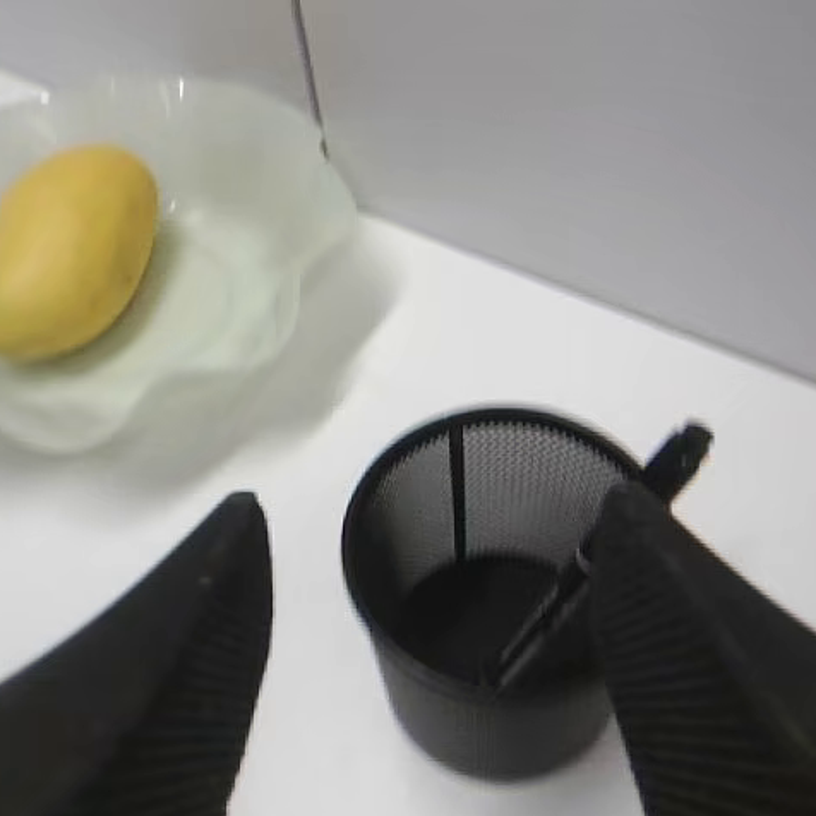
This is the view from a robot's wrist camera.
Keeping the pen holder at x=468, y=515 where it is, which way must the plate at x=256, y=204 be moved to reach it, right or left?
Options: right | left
right
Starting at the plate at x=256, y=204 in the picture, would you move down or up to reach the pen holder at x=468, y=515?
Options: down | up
down
